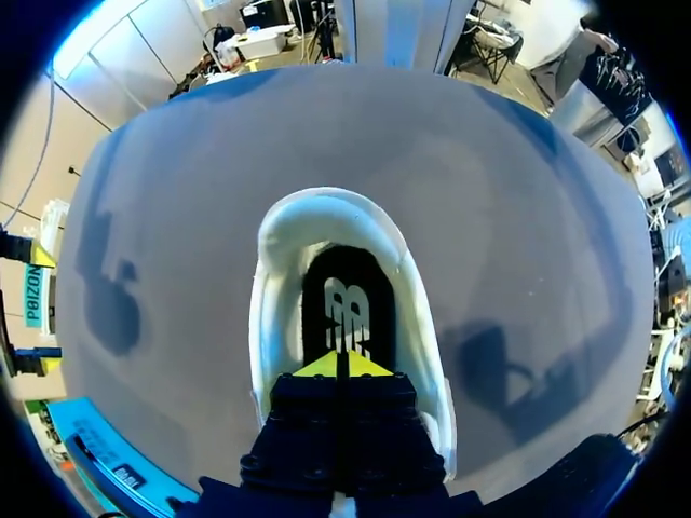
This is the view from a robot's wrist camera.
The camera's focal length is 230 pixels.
the spot at pixel [247, 217] depth estimate: 19.8 centimetres
distant one of the spot at pixel [342, 87], the spot at pixel [459, 358]: the spot at pixel [342, 87]
the spot at pixel [444, 329] depth from viewpoint: 17.0 centimetres
straight-line distance the spot at pixel [534, 231] to the spot at pixel [183, 123]: 48.9 centimetres
camera-to-spot at pixel [183, 123] distance: 23.5 centimetres
